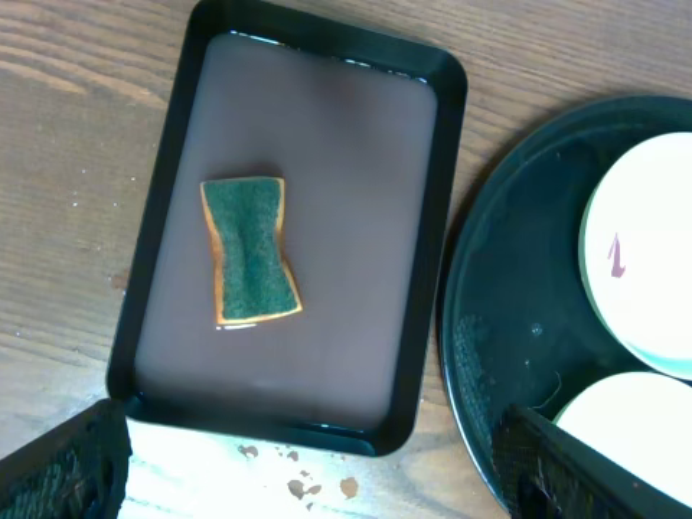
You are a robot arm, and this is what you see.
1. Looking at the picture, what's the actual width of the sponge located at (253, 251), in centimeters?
The sponge located at (253, 251) is roughly 4.7 cm across.
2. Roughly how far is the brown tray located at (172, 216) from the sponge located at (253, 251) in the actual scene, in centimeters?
The vector from the brown tray located at (172, 216) to the sponge located at (253, 251) has a length of 6.3 cm.
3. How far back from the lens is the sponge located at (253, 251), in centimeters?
Along the camera's viewing axis, the sponge located at (253, 251) is 29.8 cm out.
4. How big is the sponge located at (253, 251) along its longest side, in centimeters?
A ruler laid along the sponge located at (253, 251) would read about 9.3 cm.
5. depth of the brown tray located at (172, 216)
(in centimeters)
The range from the camera to the brown tray located at (172, 216) is 31.5 cm.
